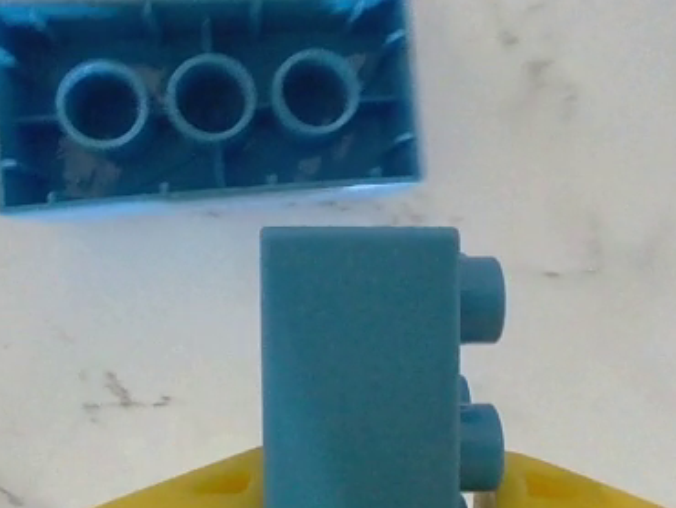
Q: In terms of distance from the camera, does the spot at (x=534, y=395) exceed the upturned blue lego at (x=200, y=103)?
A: Yep
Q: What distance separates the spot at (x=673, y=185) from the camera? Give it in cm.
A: 14.3
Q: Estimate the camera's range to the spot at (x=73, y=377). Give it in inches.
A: 5.1
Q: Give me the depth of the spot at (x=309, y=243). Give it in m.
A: 0.072
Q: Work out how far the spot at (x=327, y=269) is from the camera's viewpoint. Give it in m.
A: 0.072
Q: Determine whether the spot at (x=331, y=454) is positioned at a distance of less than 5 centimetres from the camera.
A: Nope
